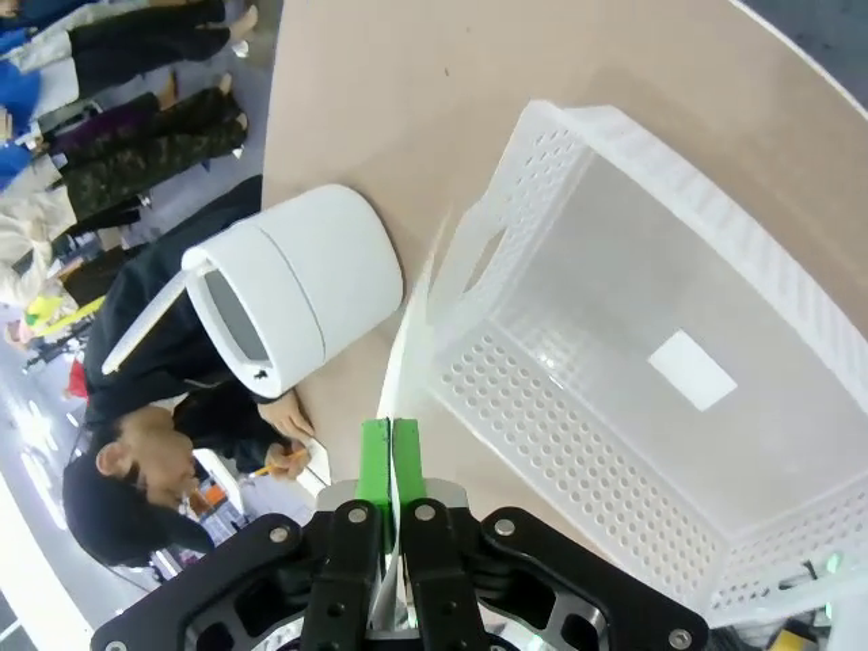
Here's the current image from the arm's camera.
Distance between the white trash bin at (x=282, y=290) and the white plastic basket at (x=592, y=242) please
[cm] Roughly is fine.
~21 centimetres
